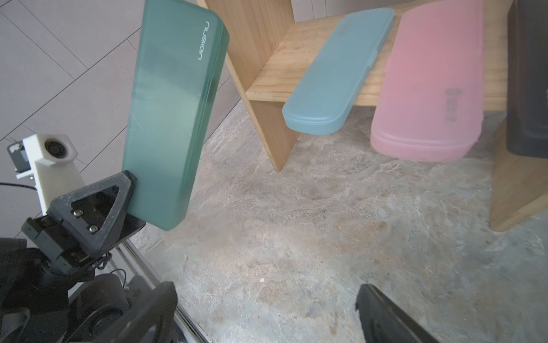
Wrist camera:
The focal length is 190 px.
For the TCP to aim directly at the green case at pixel (175, 113), the required in-plane correction is 3.5 in left and 2.4 in up.
The along-axis distance from the fingertips to the green case at pixel (175, 113) works out to 5.1 in.
